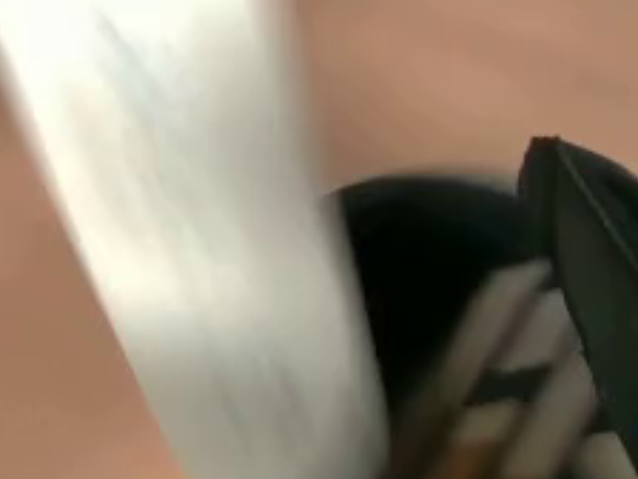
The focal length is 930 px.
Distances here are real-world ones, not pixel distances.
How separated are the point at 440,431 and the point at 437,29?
0.489 meters

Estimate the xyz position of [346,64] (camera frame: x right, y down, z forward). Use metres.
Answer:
(0.017, -0.126, 0.688)

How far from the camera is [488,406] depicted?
284 millimetres

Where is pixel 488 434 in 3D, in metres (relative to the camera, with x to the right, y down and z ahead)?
(0.045, 0.054, 0.280)

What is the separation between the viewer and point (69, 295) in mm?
540

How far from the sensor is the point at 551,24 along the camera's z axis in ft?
2.390

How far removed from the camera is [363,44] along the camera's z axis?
2.315 ft

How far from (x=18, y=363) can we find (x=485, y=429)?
0.311 m

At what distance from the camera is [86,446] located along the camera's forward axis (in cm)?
48.1

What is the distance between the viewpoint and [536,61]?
2.302ft

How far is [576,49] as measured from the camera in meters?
0.710

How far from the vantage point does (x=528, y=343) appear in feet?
0.961

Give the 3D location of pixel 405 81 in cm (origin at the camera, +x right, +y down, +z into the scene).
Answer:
(5.8, -11.1, 67.9)

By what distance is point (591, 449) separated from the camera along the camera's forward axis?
0.276 meters
